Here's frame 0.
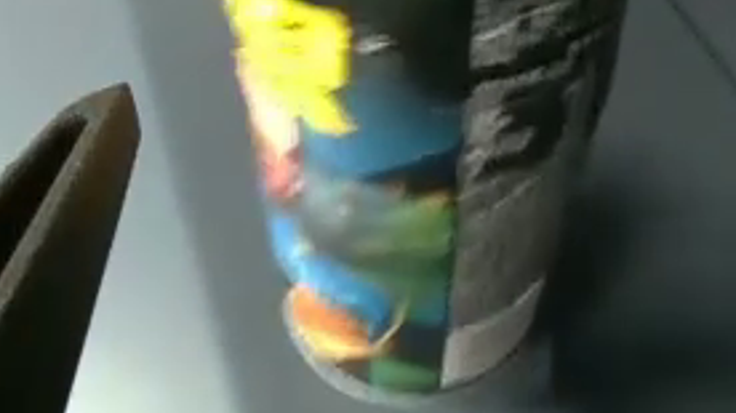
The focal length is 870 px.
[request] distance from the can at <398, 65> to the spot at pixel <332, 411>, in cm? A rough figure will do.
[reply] 13cm
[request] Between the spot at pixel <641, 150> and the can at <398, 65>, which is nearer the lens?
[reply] the can at <398, 65>
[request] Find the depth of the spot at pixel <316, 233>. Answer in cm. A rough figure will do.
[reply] 16cm
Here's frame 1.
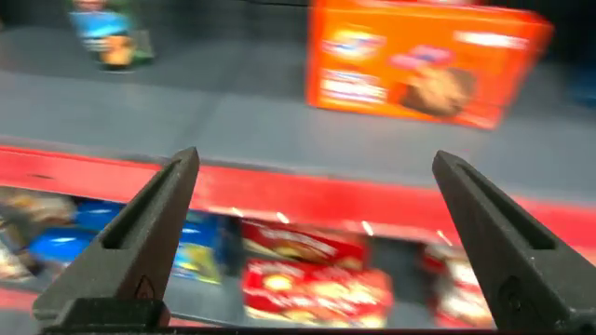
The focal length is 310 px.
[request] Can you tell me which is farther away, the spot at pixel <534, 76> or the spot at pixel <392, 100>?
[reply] the spot at pixel <534, 76>
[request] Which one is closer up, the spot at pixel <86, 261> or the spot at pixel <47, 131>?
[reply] the spot at pixel <86, 261>
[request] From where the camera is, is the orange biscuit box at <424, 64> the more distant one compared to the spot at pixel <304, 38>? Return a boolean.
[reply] false
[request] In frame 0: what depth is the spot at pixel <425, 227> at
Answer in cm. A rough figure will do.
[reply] 15cm
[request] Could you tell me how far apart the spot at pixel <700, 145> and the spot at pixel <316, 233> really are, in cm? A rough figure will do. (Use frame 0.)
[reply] 15cm
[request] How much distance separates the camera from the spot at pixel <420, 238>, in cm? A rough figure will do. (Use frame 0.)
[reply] 15cm
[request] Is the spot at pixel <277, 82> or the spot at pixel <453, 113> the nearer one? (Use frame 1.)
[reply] the spot at pixel <453, 113>
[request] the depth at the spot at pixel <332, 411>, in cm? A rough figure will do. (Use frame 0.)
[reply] 22cm
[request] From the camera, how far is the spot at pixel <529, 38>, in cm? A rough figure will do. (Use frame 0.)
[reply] 11cm
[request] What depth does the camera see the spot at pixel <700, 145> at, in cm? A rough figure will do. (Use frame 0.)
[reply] 26cm
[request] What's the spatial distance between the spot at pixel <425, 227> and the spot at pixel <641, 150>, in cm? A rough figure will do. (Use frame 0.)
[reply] 14cm
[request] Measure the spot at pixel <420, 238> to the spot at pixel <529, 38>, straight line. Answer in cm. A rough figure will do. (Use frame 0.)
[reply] 5cm
